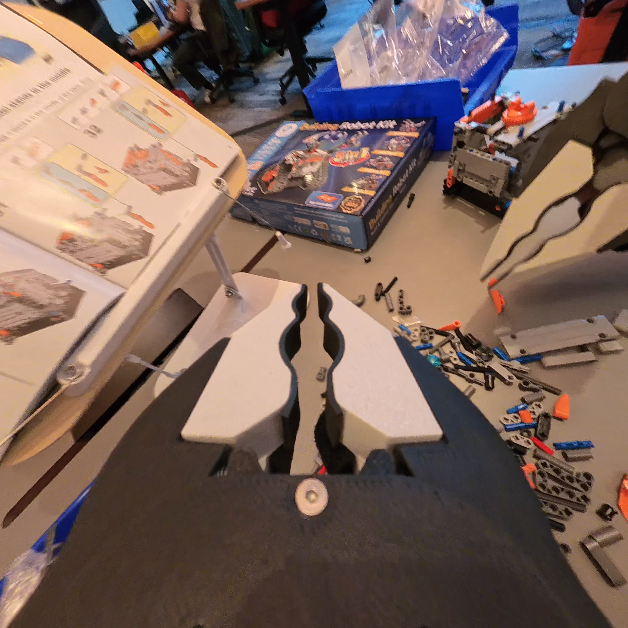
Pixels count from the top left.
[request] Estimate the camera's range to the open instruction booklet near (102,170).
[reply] 21.8 cm
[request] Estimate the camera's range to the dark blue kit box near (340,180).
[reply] 38.6 cm
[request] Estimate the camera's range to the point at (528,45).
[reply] 178.9 cm
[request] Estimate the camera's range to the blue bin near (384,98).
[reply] 41.8 cm
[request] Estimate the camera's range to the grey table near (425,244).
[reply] 35.5 cm
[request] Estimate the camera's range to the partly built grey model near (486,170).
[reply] 30.8 cm
